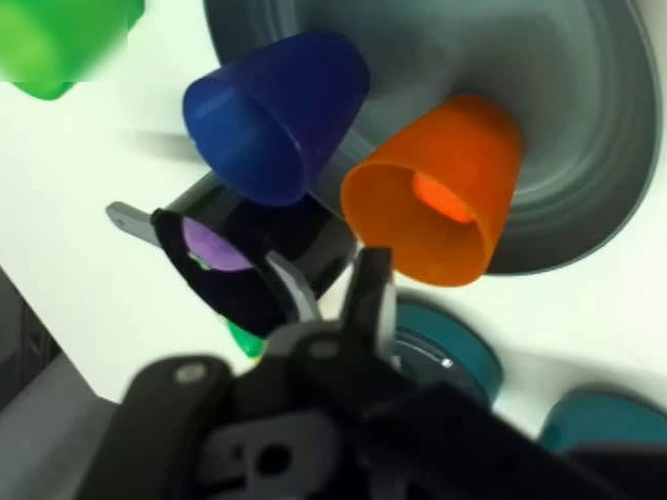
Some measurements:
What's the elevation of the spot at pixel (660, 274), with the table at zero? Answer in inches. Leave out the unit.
0.0
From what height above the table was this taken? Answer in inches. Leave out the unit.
12.1
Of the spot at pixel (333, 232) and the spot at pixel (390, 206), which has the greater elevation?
spot at pixel (390, 206)
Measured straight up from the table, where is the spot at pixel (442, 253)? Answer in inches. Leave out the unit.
3.1
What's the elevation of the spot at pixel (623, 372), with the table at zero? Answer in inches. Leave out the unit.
0.0
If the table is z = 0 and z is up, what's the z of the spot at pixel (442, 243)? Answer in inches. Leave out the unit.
2.8
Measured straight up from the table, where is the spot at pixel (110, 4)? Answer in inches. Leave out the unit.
1.1
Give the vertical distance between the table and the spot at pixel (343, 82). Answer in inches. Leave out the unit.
1.4
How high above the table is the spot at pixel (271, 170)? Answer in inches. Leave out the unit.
2.8
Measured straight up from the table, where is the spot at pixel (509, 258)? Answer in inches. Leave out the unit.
1.4
